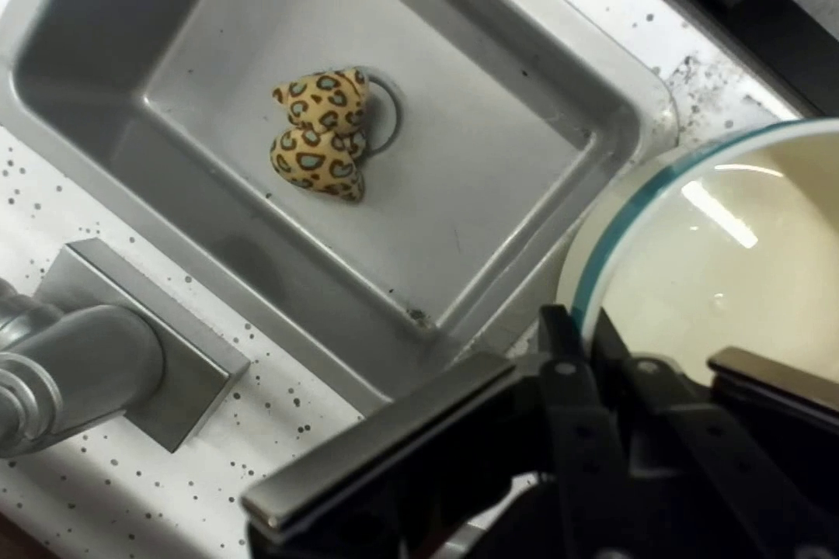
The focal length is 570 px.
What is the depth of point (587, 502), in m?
0.077
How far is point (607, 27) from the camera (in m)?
0.231
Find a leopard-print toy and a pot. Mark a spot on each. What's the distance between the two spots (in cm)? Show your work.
Leopard-print toy: pixel (322, 135), depth ≈ 28.7 cm
Pot: pixel (772, 272), depth ≈ 20.3 cm
Gap in the image plane ≈ 19.7 cm
Depth gap = 28.7 − 20.3 = 8.4 cm
Straight-line distance = √(gap in the image plane² + depth gap²) = √(19.7² + 8.4²) = 21.4 cm
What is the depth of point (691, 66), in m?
0.229
